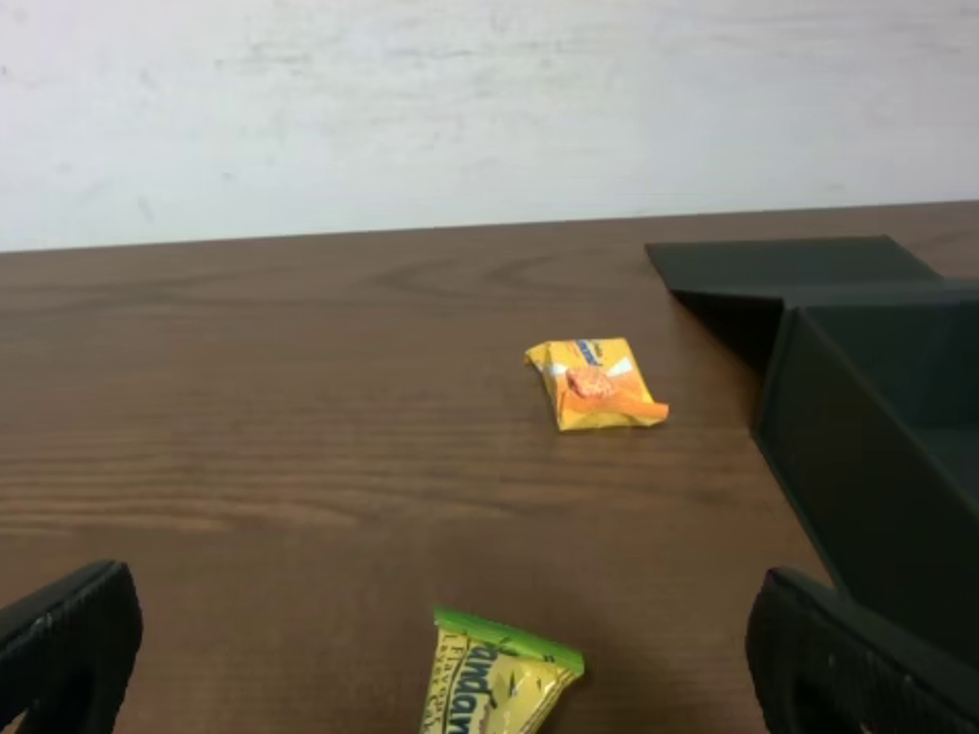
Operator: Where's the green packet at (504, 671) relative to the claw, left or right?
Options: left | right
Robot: right
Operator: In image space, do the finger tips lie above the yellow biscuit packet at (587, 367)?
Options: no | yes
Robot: no
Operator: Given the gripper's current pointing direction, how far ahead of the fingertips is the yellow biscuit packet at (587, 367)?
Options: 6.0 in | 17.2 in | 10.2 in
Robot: 10.2 in
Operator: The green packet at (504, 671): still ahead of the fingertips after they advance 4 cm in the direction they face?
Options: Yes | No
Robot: Yes
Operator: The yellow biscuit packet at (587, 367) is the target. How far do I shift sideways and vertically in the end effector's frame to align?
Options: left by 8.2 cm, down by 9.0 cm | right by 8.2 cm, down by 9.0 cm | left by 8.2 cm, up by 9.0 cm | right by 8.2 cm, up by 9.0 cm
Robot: right by 8.2 cm, down by 9.0 cm
